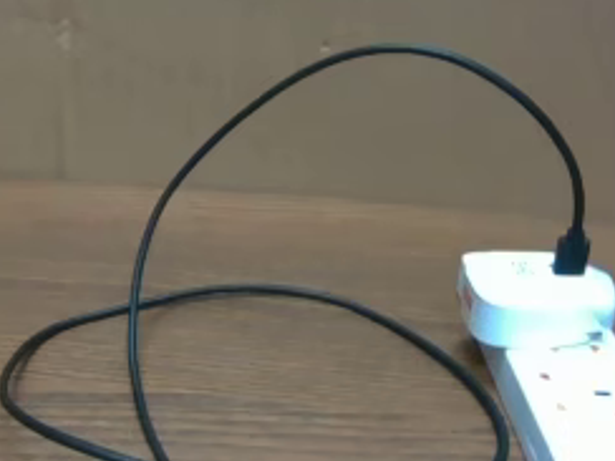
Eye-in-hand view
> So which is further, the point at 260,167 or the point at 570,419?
The point at 260,167
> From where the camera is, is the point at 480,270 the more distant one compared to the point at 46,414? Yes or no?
Yes
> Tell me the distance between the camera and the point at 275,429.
38.6cm
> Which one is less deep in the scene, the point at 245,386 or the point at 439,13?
The point at 245,386
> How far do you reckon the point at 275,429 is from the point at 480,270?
13.3cm
